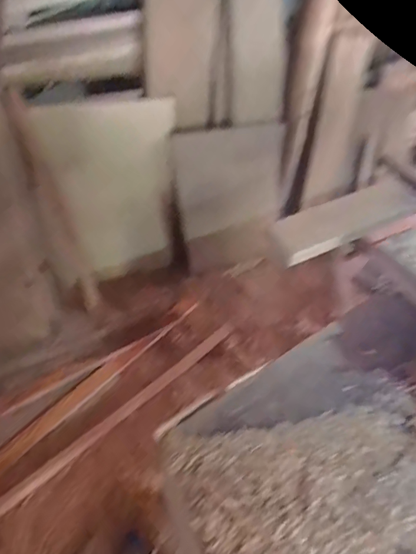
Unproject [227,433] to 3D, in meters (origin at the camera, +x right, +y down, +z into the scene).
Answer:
(0.045, 0.363, 1.012)

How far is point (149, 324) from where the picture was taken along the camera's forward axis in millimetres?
1767

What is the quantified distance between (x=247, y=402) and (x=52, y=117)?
1.198 meters

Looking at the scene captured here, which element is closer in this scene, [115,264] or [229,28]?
[229,28]

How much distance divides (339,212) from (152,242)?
923 mm

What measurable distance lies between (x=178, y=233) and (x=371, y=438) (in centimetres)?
121.3

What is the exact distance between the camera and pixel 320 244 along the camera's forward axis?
1.217 metres

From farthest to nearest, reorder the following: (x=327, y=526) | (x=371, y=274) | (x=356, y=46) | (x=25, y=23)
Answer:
(x=356, y=46) → (x=25, y=23) → (x=371, y=274) → (x=327, y=526)

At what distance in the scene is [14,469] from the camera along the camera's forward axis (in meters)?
1.420

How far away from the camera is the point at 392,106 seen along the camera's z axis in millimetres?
2054

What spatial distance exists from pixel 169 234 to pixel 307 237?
0.828 metres

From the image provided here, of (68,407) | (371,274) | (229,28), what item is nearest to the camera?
(371,274)

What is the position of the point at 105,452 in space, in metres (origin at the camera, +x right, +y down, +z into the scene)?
(-0.352, 0.592, 1.459)

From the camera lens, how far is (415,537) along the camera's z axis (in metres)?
0.838

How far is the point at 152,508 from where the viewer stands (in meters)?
1.283

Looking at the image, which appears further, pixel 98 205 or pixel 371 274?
pixel 98 205

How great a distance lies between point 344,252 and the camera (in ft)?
5.860

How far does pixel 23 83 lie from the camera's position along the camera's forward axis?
1.314 metres

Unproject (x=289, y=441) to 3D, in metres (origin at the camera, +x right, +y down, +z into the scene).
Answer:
(0.184, 0.367, 0.977)

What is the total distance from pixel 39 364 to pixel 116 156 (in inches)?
34.55

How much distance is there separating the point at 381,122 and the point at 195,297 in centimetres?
133.7

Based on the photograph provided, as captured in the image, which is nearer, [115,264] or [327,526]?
[327,526]

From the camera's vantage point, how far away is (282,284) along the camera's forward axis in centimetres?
190.7
